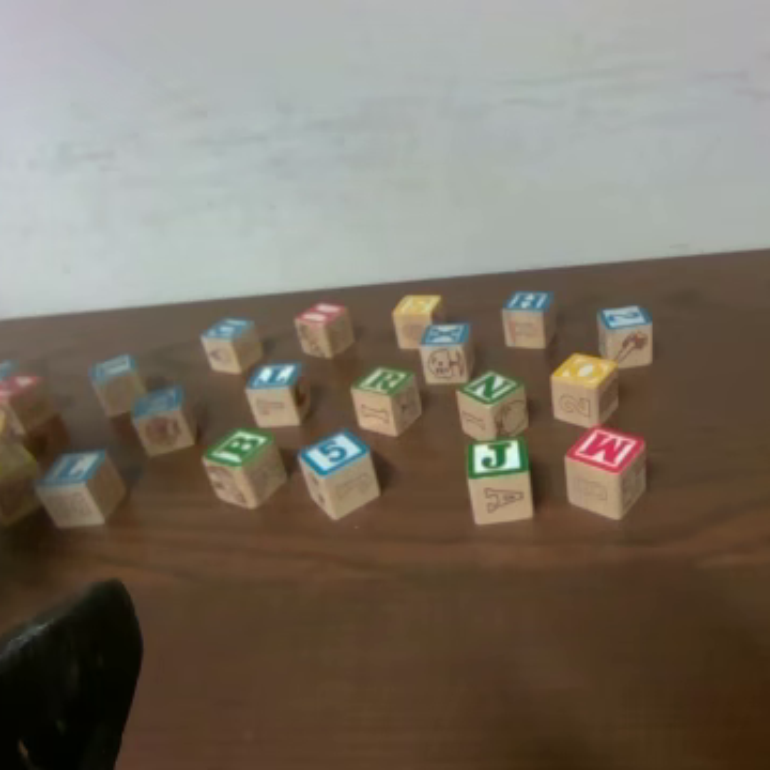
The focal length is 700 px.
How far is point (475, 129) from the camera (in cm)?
55.1
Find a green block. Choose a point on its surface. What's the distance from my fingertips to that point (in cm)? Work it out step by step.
Where the fingertips would meet: pixel (473, 636), depth ≈ 9.5 cm
Green block: pixel (497, 458), depth ≈ 34.0 cm
Forward = object depth - fingertip depth = 34.0 - 9.5 = 24.5 cm
Right of the fingertips ≈ 1.1 cm
Down from the fingertips ≈ 0.3 cm
Total distance = sqrt(forward^2 + right^2 + down^2) = sqrt(24.5^2 + 1.1^2 + 0.3^2) = 24.5 cm
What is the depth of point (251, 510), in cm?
38.3
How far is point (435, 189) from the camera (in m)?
0.578
